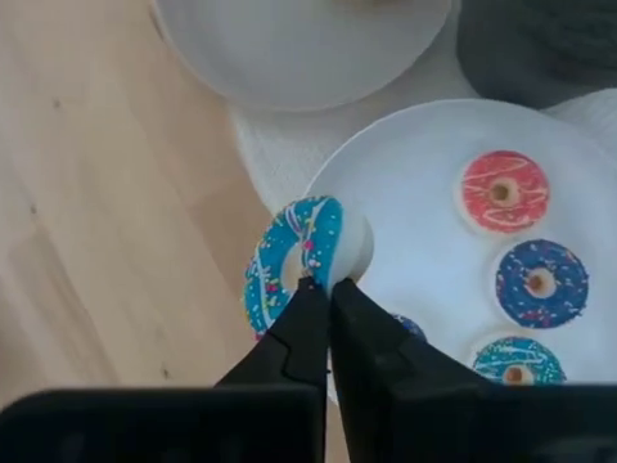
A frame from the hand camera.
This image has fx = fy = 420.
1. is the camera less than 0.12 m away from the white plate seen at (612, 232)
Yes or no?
no
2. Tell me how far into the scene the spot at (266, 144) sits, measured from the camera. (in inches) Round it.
about 10 in
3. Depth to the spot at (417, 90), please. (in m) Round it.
about 0.26 m
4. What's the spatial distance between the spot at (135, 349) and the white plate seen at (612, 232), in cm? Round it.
about 29 cm
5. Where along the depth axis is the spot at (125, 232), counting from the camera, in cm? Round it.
about 27 cm
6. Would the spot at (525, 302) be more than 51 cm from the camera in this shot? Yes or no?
no
